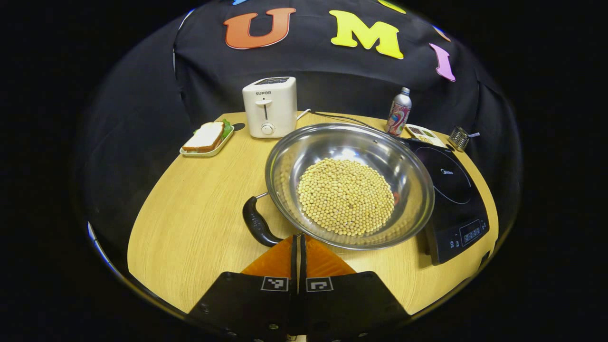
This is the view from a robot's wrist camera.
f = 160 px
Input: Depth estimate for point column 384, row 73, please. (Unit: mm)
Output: 438 mm
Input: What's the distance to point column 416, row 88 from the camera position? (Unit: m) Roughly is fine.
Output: 0.45 m
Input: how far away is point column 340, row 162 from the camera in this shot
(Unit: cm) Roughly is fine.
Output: 29 cm
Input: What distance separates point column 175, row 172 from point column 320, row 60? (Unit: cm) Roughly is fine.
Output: 66 cm
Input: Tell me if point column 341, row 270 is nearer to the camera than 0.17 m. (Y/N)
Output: Y
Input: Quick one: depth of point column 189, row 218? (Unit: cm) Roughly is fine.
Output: 21 cm
